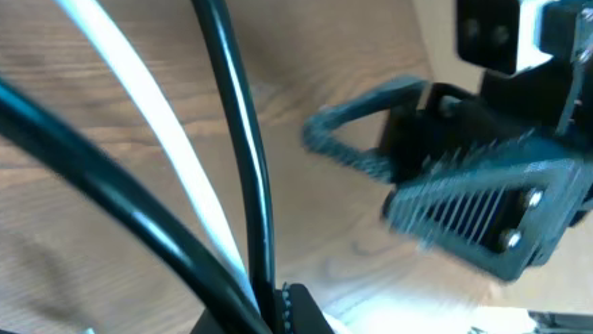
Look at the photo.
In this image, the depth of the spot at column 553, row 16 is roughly 0.193 m.
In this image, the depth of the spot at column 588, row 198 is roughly 0.264 m.
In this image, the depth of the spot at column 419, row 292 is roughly 0.729 m.
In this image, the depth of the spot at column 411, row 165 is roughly 0.274 m.
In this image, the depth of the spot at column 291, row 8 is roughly 0.598 m.
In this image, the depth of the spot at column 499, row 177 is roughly 0.182 m.
